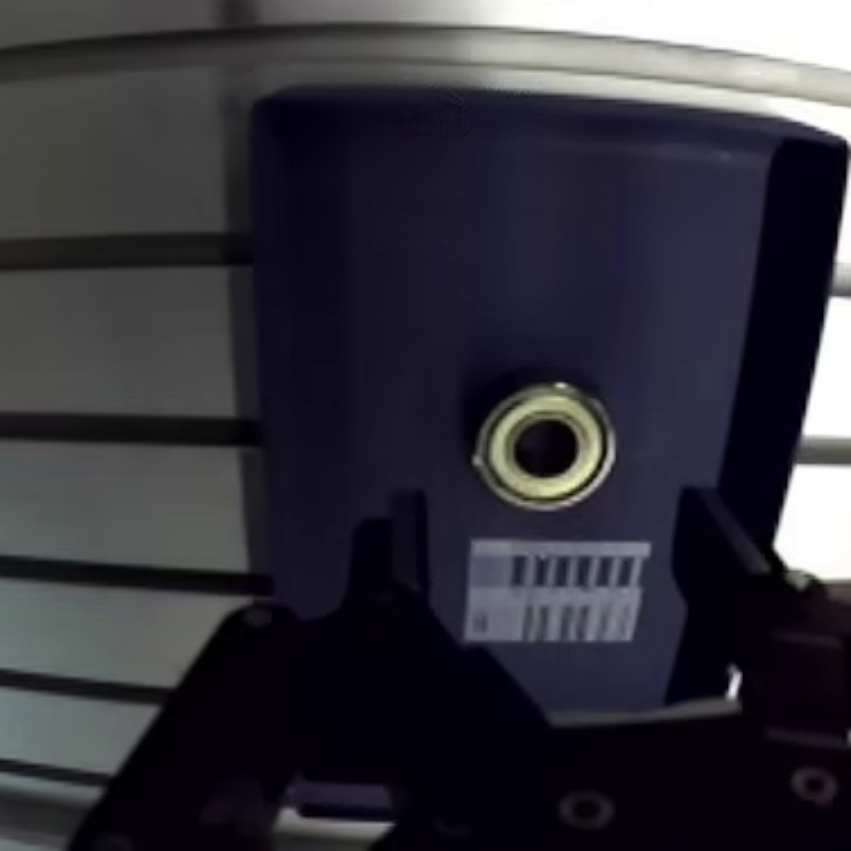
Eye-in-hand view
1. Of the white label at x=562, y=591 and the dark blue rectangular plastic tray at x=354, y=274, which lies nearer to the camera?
The dark blue rectangular plastic tray
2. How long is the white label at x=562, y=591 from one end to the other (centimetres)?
Roughly 5.1 cm
